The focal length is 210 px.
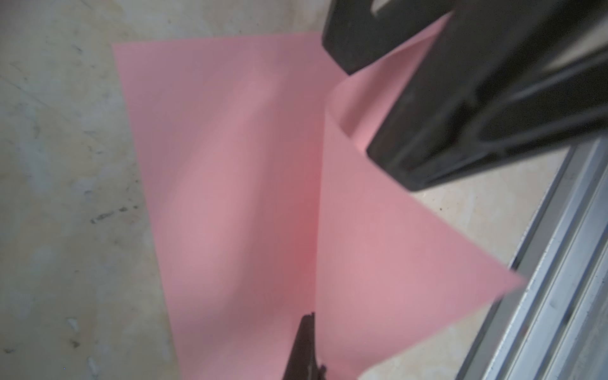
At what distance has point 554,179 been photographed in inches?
5.81

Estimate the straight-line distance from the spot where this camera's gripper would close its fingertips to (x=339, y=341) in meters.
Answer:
0.020

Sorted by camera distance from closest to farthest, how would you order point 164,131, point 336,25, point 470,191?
1. point 336,25
2. point 164,131
3. point 470,191

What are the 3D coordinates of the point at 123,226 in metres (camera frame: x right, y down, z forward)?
(-0.089, 0.012, 0.102)

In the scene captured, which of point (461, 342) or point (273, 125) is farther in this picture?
point (461, 342)

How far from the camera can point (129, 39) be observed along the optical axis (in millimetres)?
99

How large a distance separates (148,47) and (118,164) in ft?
0.174

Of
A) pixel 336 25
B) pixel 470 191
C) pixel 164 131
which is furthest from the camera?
pixel 470 191

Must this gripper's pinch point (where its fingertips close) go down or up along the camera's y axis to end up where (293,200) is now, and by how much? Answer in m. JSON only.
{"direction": "up", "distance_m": 0.050}

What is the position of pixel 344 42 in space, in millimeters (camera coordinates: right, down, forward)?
(11, -49, 70)

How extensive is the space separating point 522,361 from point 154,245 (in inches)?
9.47

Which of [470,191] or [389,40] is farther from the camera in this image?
[470,191]

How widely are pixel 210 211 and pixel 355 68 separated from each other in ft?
0.286

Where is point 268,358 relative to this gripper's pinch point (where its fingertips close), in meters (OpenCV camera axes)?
(-0.024, 0.030, 0.021)

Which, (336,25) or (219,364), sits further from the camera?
(219,364)

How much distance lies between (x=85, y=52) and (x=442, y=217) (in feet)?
0.656

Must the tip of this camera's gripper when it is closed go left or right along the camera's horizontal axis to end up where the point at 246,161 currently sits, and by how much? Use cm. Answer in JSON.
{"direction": "left", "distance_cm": 3.2}

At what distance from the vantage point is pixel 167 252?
0.104m

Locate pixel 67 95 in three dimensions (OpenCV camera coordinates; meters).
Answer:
(-0.109, -0.045, 0.096)

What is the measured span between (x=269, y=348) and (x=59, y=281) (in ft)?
0.343

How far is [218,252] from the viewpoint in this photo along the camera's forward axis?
0.108 m

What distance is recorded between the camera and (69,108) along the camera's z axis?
0.096 metres

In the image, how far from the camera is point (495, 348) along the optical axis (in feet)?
0.461

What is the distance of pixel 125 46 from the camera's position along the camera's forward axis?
9.8 centimetres

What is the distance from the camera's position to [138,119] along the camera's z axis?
0.325 ft

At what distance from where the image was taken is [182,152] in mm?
102

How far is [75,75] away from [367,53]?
0.419ft
